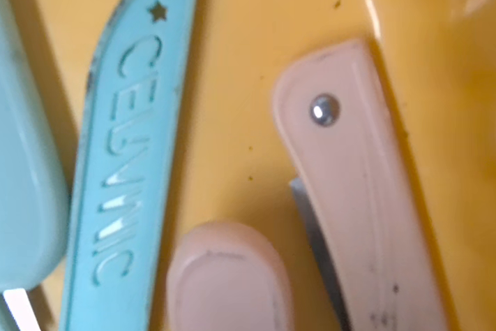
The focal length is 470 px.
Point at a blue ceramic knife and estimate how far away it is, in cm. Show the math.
Pixel: (137, 72)
Edges: (68, 254), (156, 267)
Size in the image = sqrt((156 - 68)^2 + (267 - 254)^2) = 89 px
Actual size ≈ 1.9 cm
Depth = focal length * actual size / size in the image = 470 * 1.9 / 89 = 10.0 cm
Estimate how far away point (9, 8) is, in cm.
9.3
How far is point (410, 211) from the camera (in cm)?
9.4
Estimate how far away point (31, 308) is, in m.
0.104
